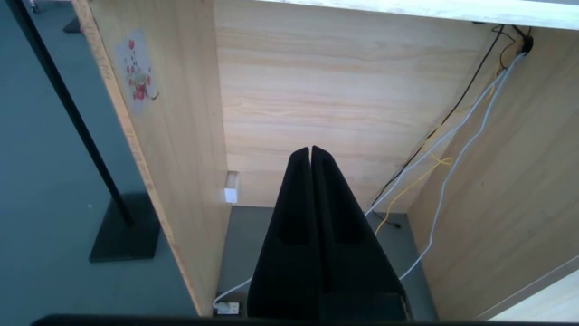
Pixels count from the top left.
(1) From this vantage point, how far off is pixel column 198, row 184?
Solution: roughly 25.8 inches
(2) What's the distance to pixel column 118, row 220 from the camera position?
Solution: roughly 40.1 inches
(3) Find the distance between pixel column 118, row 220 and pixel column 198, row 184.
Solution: roughly 21.1 inches
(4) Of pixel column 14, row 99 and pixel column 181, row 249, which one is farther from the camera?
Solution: pixel column 14, row 99
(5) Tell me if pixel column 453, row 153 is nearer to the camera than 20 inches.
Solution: no
